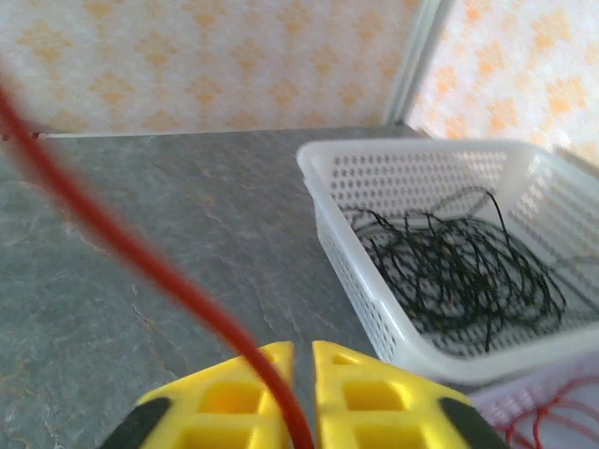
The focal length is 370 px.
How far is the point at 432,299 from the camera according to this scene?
14.52 inches

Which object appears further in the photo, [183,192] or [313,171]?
[183,192]

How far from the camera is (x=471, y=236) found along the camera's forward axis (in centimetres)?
45.0

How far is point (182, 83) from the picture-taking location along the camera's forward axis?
59.5cm

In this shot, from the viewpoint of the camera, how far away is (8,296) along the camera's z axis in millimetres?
305

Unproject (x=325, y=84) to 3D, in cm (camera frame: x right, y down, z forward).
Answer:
(4.1, -25.8, 68.9)

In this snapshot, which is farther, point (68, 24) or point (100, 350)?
point (68, 24)

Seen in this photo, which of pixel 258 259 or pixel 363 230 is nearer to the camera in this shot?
pixel 258 259

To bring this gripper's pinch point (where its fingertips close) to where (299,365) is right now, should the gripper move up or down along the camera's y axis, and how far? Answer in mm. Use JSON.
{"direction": "down", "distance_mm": 84}

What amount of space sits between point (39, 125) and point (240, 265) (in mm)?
432

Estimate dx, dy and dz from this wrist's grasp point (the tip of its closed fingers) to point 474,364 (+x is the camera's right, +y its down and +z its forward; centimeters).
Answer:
(9.7, 4.7, 11.5)

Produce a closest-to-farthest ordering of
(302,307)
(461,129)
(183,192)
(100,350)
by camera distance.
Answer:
1. (100,350)
2. (302,307)
3. (183,192)
4. (461,129)

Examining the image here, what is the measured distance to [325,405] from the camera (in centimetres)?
6.2

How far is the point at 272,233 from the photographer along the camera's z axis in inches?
16.52

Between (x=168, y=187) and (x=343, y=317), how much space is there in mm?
266

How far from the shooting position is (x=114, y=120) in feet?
1.94

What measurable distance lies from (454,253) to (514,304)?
0.258 feet

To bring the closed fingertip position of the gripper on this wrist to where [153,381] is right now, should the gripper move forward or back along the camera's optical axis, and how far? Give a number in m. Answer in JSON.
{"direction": "forward", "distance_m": 0.179}

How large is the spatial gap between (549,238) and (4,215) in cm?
61.9

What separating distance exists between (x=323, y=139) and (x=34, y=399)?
501 millimetres

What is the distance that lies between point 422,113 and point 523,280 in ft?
1.44

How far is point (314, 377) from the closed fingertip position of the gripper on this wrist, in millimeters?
222

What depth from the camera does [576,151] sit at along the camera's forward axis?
1.581 feet

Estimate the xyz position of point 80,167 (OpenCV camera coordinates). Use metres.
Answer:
(-0.278, -0.067, 0.452)

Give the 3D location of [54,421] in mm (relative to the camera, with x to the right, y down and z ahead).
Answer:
(-166, 134, 242)

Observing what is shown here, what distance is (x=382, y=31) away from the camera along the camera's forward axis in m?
0.66

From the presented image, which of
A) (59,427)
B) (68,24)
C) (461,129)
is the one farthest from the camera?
(461,129)
